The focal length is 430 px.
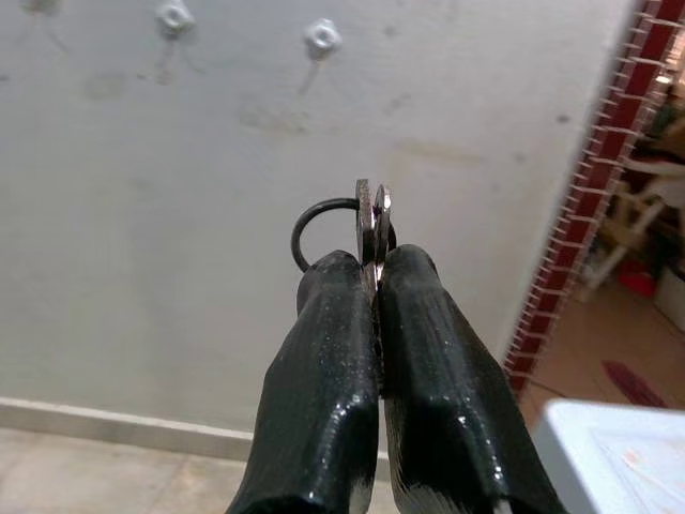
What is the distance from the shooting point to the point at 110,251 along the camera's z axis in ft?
2.78

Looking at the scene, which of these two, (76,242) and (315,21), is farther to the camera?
(76,242)

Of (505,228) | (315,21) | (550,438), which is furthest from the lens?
(505,228)

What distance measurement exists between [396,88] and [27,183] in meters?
0.71

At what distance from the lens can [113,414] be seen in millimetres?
1005

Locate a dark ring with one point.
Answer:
(316, 226)

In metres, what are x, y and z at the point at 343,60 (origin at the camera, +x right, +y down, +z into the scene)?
(0.000, -0.308, 0.692)

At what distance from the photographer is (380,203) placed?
10.4cm

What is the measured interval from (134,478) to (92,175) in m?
0.67

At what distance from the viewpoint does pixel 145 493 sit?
36.81 inches

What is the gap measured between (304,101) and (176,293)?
0.46 m

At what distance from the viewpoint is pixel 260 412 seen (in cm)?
6.1

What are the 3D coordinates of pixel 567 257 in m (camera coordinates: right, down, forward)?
(0.408, 0.009, 0.781)

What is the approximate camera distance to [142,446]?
1.03 meters

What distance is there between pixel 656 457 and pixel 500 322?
56.7 centimetres

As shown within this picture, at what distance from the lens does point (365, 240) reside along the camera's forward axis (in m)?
0.10

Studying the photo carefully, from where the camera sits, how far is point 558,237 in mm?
770

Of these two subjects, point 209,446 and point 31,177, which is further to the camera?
point 209,446

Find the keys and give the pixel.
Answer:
(373, 220)
